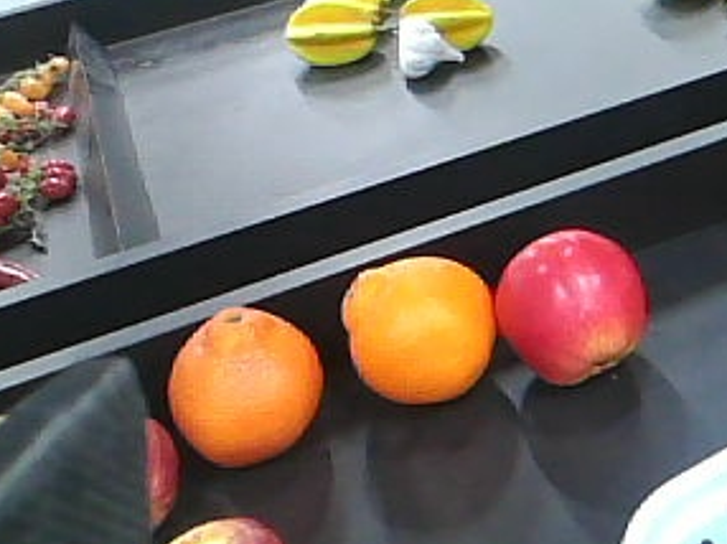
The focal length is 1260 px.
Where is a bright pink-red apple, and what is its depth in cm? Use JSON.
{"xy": [570, 296], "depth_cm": 75.3}
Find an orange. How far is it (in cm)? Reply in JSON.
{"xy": [250, 377], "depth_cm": 74.0}
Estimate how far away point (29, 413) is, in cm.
10.3
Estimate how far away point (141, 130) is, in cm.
126.4
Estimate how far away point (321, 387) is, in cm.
78.0
